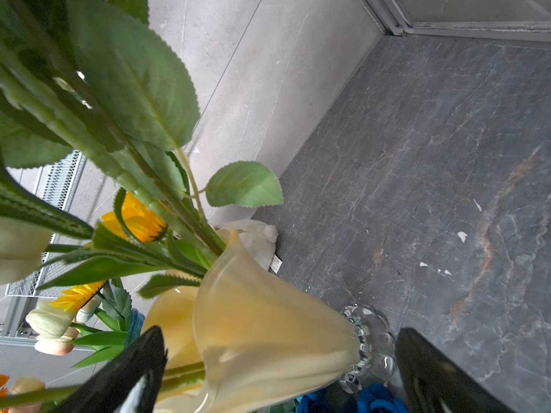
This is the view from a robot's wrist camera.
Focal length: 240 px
1. What up/down adjustment of the end effector, in its own frame, centers it on the yellow vase at (x=274, y=344)? Tell me briefly.
It's 6.3 centimetres down.
2. Is the gripper going to be short of the yellow vase at (x=274, y=344) even after moving 7.2 centimetres in the direction it points? Answer yes or no.
no
